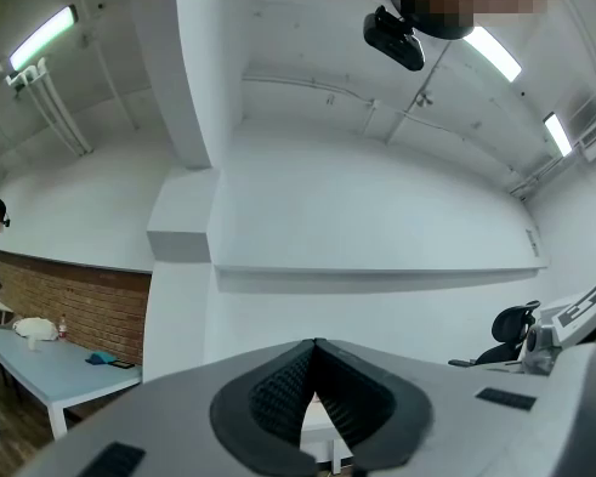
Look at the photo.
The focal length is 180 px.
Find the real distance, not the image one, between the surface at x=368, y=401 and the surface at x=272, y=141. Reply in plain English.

Roughly 190.8 centimetres.

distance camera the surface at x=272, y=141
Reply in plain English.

Roughly 165.9 centimetres.

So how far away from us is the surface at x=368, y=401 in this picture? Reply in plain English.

It's 5.8 centimetres away.

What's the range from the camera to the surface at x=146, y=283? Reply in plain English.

The depth is 112.9 centimetres.

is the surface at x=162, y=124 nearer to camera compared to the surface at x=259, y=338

No.

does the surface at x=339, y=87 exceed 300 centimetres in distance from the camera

No.

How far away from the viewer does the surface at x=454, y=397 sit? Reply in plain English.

3.6 centimetres or so.

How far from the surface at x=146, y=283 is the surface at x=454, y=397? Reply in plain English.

Close to 163.0 centimetres.

